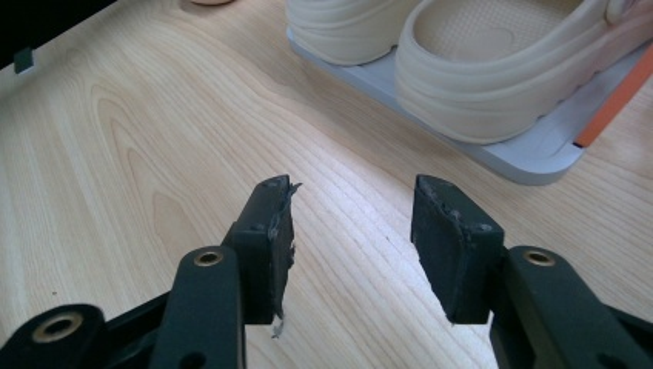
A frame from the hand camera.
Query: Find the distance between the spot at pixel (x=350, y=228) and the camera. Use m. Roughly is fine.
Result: 0.20 m
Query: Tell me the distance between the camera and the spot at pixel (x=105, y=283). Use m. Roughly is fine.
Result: 0.21 m
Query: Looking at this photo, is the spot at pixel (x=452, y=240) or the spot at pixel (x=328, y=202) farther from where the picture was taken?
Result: The spot at pixel (x=328, y=202)
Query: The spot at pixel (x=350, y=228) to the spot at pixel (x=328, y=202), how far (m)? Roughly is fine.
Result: 0.02 m
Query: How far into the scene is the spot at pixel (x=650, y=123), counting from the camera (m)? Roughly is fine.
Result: 0.19 m
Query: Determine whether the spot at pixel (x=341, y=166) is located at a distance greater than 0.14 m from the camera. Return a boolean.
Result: True
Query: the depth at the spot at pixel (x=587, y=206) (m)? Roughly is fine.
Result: 0.17 m
